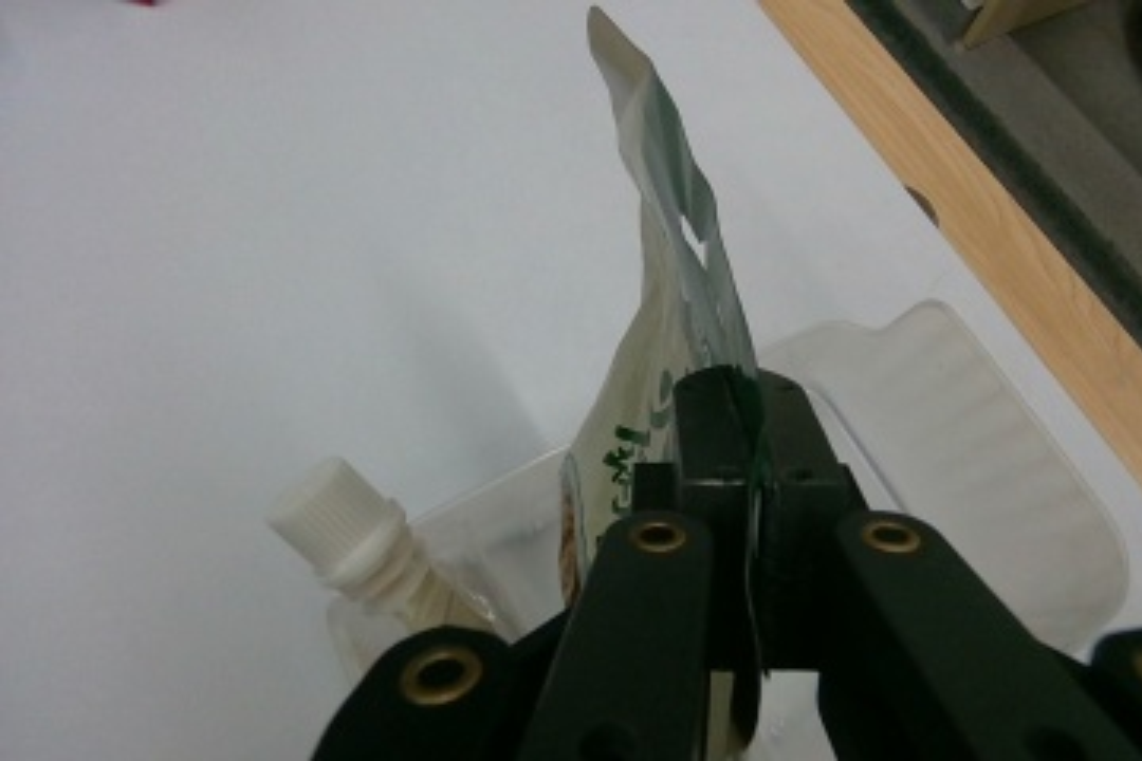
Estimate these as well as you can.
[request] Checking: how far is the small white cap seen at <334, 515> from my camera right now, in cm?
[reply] 12.3
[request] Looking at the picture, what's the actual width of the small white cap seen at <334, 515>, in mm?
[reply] 20
